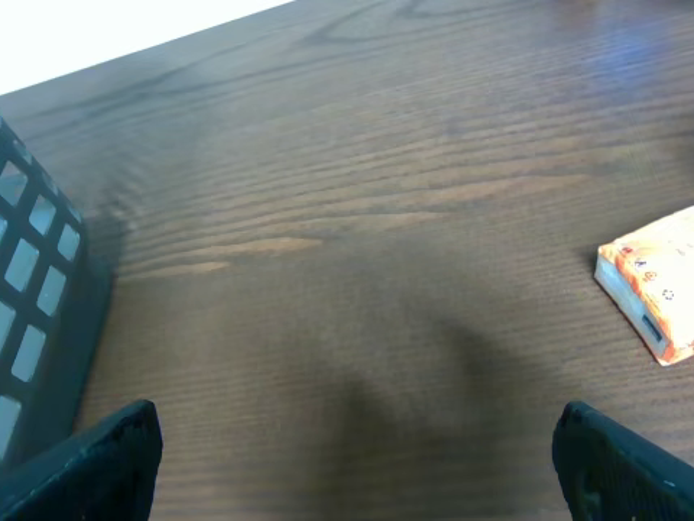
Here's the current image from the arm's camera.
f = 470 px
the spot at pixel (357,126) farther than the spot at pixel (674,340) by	6.5 in
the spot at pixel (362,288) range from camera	10.3 in
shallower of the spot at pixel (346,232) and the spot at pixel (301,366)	the spot at pixel (301,366)
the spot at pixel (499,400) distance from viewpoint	8.2 in
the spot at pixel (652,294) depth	7.5 in
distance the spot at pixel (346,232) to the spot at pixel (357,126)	3.9 in
